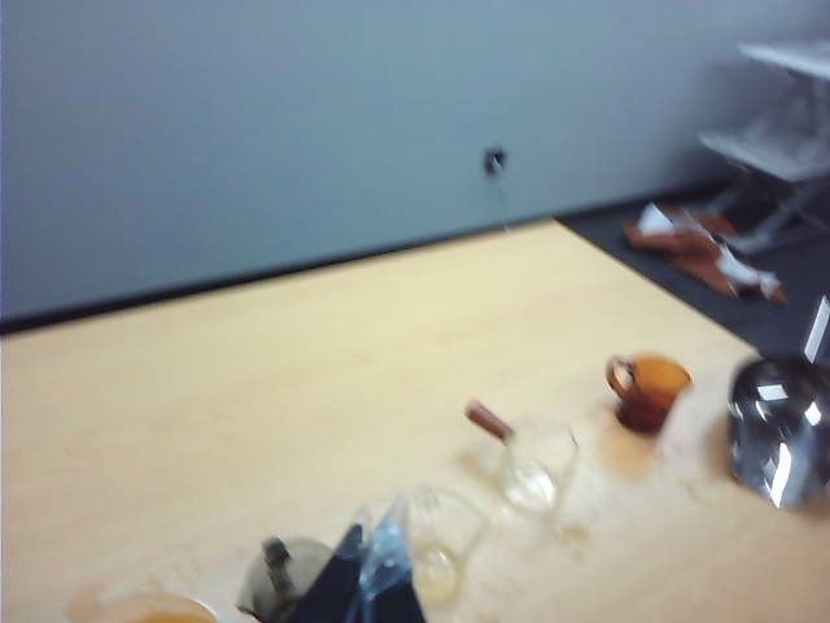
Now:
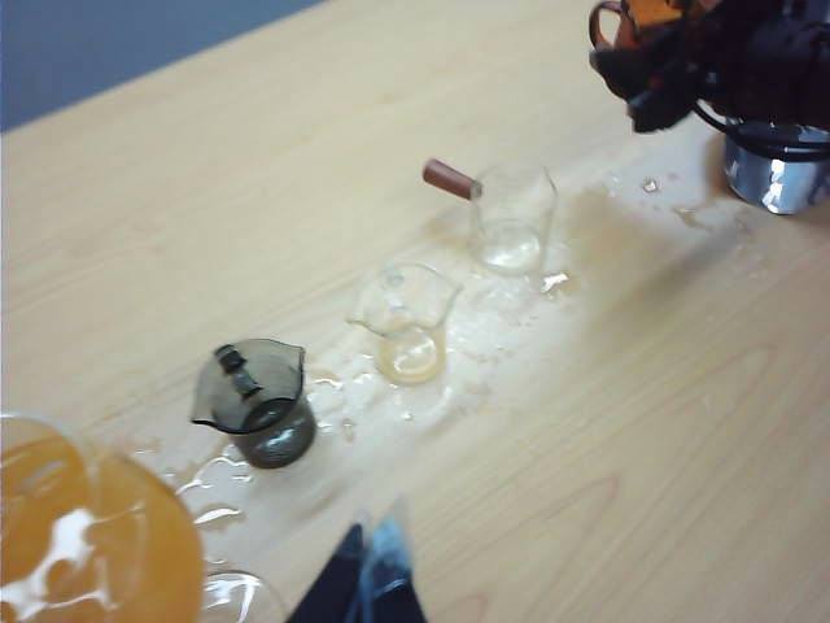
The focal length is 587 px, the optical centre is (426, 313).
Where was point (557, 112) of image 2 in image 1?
[581, 375]
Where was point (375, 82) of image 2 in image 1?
[433, 323]
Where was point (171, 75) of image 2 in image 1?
[270, 290]
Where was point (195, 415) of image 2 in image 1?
[240, 602]
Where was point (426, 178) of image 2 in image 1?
[467, 416]
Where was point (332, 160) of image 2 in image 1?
[389, 383]
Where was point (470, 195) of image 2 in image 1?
[503, 438]
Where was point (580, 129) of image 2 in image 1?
[600, 393]
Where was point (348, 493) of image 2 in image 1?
out of view
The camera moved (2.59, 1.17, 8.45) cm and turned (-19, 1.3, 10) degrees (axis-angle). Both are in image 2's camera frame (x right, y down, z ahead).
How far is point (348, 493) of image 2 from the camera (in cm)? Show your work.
In image 1: out of view, so can't triangulate
Depth by eye ≈ 34.8 cm
